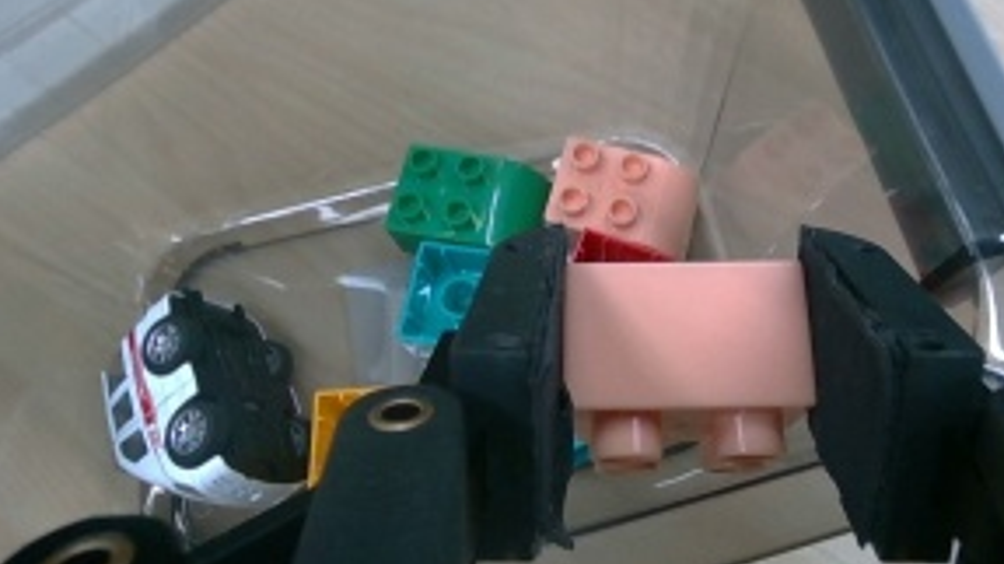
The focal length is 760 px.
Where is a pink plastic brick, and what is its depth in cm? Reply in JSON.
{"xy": [620, 190], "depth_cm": 24.5}
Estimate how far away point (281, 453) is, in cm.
21.1
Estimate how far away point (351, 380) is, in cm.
24.5
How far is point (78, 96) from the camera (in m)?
0.206
